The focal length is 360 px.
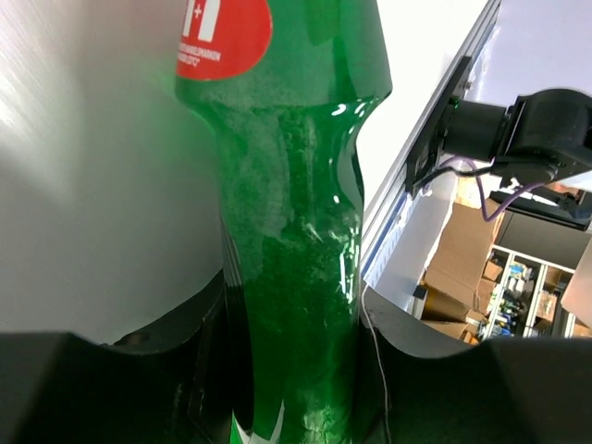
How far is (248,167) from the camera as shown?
0.235 feet

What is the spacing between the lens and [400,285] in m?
0.587

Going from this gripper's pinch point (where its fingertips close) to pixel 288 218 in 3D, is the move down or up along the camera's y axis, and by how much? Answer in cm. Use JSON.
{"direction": "up", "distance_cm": 2.1}

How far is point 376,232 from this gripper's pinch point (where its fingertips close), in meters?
0.211

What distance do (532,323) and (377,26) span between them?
4.449 meters

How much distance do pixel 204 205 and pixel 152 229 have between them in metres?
0.023

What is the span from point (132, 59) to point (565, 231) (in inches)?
186.61

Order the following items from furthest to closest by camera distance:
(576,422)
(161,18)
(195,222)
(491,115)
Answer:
(491,115) → (195,222) → (161,18) → (576,422)

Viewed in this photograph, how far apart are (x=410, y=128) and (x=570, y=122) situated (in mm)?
149

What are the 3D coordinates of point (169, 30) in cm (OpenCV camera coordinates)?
(-3.4, -5.2, 9.5)

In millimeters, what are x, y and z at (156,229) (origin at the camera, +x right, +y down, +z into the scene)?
(-44, 1, 114)

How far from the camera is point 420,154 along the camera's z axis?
361 millimetres

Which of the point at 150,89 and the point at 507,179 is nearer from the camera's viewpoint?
the point at 150,89

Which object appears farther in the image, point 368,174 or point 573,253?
point 573,253

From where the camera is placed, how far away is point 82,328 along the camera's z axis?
10.1 cm

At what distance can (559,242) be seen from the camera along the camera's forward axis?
12.505 feet

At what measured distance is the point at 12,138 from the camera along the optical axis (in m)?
0.073

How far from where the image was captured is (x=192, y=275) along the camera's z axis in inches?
5.36

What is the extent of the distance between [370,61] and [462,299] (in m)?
0.936

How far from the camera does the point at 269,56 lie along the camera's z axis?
66mm

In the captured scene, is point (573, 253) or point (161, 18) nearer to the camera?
point (161, 18)

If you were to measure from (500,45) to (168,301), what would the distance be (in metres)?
0.712

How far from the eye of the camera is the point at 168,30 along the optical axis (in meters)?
0.095

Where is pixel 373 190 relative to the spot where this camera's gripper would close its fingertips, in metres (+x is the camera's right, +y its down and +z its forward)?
(0.065, -0.049, 0.151)

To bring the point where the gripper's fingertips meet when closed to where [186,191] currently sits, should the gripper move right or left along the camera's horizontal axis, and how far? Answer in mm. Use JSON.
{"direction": "left", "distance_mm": 35}

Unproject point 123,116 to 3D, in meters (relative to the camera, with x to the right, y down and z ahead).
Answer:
(-0.045, -0.028, 0.092)

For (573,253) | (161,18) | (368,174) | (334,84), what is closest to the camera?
(334,84)
